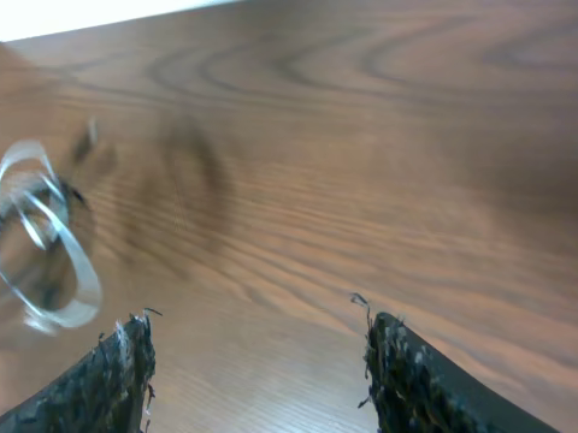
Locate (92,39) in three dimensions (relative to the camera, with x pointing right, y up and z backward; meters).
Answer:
(-0.321, 0.290, -0.603)

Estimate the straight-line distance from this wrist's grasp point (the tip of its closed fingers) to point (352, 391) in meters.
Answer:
0.22

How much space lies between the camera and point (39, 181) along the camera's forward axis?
0.53m

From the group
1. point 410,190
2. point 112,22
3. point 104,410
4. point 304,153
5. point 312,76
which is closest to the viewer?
point 104,410

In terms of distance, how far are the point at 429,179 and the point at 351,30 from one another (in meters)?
0.18

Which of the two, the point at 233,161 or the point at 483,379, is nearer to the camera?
the point at 483,379

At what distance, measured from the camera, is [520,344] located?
263 millimetres

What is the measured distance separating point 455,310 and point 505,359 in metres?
0.04

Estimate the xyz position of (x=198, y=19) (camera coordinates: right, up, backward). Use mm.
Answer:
(-121, 261, -506)

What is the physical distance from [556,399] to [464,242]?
0.351 feet

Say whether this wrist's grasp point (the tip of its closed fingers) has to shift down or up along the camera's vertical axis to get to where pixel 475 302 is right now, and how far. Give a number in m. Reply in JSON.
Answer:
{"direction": "down", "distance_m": 0.024}

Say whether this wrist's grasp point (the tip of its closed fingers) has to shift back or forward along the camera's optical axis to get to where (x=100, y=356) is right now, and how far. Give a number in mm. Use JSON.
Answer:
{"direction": "back", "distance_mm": 24}

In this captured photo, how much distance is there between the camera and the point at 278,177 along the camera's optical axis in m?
0.38

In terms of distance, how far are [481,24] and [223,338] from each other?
1.148 feet

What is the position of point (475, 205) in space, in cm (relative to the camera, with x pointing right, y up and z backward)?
(13.5, 0.8, -30.1)

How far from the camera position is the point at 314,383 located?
11.82 inches

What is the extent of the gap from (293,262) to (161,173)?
0.20 m

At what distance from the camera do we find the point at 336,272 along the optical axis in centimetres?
32.3

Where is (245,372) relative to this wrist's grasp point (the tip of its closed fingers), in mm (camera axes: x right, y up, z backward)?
(-27, -95, -229)

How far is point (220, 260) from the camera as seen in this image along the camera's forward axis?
1.209 ft

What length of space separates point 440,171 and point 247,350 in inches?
8.42

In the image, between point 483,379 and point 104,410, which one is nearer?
point 104,410

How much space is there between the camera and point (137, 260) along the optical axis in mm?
408

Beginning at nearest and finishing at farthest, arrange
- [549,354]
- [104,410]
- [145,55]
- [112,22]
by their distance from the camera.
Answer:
[104,410], [549,354], [145,55], [112,22]

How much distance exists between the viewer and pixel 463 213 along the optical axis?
0.992ft

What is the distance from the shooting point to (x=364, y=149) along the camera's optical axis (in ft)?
1.15

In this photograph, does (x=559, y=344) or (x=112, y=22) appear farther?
(x=112, y=22)
